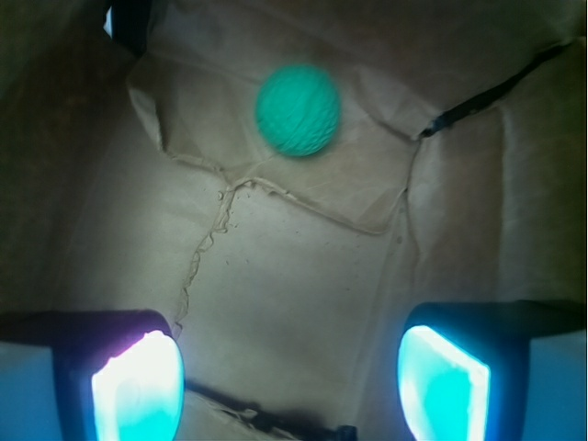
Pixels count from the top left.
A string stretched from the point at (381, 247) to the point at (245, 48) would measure thirteen centimetres.
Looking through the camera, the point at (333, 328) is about sixteen centimetres away.
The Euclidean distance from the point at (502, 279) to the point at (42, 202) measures twenty centimetres.
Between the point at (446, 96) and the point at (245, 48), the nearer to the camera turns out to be the point at (446, 96).
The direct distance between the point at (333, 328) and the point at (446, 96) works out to twelve centimetres.
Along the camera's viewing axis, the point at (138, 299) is fifteen centimetres out.
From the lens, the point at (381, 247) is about sixteen centimetres away.
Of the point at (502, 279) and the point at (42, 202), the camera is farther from the point at (42, 202).
